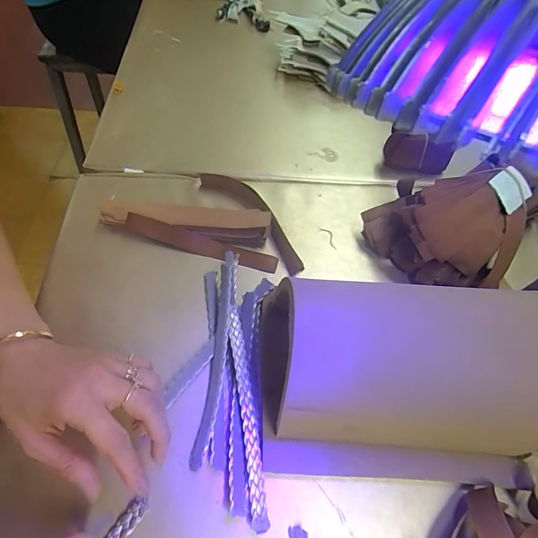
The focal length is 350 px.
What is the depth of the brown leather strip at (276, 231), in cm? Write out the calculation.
Opposite edges: (202, 173), (302, 271)
Actual span ≈ 15.0 cm
Span in the image = √((302 − 202)² + (271 − 173)²) = 140 px
Distance = focal length × actual span ÷ span in the image = 350 × 15.0 ÷ 140 = 37.5 cm
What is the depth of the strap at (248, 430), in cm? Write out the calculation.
Opposite edges: (234, 301), (261, 534)
Actual span ≈ 19.4 cm
Span in the image = √((261 − 234)² + (534 − 301)²) = 235 px
Distance = focal length × actual span ÷ span in the image = 350 × 19.4 ÷ 235 = 28.9 cm
